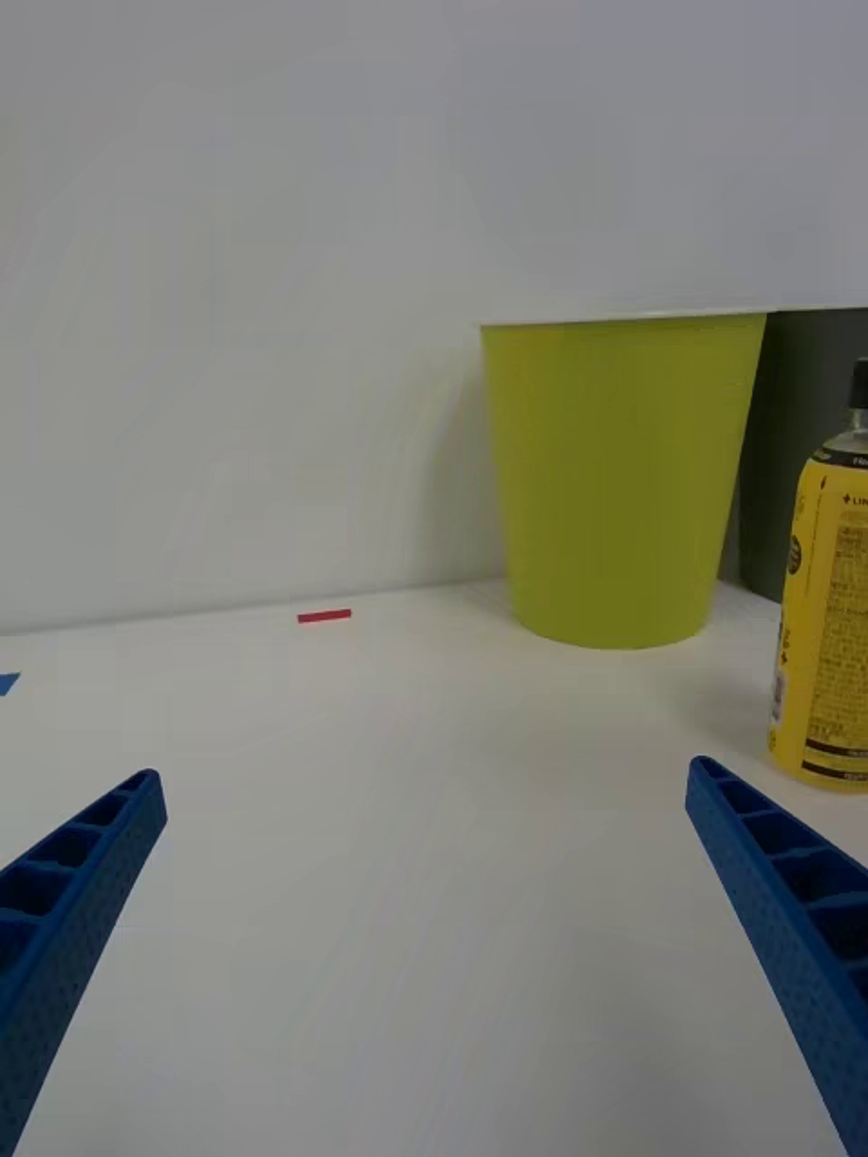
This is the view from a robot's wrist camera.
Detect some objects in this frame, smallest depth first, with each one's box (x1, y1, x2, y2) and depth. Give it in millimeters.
yellow bottle: [769, 360, 868, 790], 346 mm
lime green bucket: [483, 315, 765, 647], 458 mm
dark gray bin: [740, 309, 868, 602], 508 mm

